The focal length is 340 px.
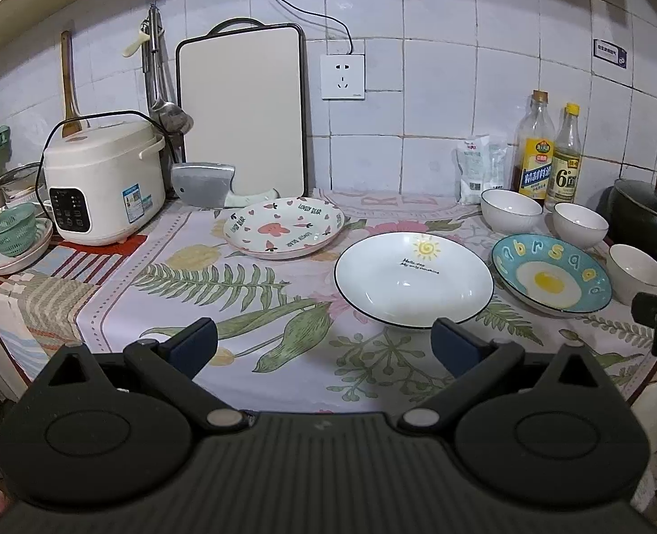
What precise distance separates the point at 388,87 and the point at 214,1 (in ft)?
1.367

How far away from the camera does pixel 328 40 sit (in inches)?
21.65

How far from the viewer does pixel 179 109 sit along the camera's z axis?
597 millimetres

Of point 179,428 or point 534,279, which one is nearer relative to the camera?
point 179,428

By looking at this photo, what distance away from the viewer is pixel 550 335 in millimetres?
345

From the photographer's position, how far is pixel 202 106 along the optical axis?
0.612 m

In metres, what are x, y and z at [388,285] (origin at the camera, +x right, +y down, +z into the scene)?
(0.081, 0.025, 0.445)

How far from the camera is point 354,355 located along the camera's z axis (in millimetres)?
353

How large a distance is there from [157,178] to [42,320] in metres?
0.379

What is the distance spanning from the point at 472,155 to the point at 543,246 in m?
0.249

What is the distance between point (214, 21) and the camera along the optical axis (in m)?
0.530

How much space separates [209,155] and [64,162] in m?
0.314

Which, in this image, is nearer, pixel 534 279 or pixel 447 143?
pixel 534 279

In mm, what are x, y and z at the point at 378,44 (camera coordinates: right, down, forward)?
(100, -431, 546)

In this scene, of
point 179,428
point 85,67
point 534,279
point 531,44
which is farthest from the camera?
point 85,67

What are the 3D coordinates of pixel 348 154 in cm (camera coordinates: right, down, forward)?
(4.4, -23.8, 68.6)

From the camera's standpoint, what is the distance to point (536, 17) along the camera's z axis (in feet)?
1.482

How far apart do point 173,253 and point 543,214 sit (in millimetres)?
753

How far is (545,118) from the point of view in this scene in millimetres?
540

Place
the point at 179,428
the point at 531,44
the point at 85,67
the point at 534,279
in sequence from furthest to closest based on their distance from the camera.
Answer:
the point at 85,67 → the point at 531,44 → the point at 534,279 → the point at 179,428

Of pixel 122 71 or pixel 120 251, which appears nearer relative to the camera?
pixel 120 251

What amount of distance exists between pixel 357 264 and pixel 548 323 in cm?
27.3

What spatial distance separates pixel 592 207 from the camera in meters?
0.671
